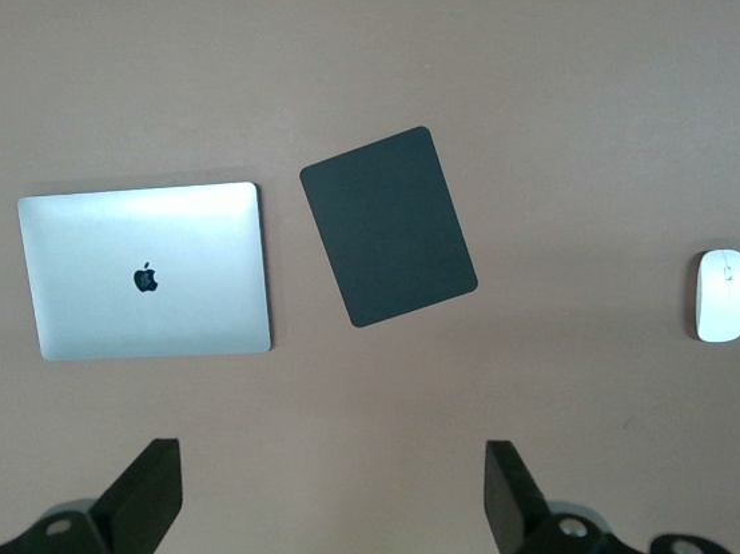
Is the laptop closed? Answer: Yes, the laptop is closed.
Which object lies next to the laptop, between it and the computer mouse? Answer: A dark rectangular mat with rounded corners lies next to the laptop.
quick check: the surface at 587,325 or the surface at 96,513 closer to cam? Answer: I'd say the surface at 96,513.
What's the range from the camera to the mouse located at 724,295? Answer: It's about 605 millimetres away.
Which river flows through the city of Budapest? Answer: The Danube flows through Budapest.
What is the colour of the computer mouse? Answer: White
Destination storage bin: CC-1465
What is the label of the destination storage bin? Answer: CC-1465
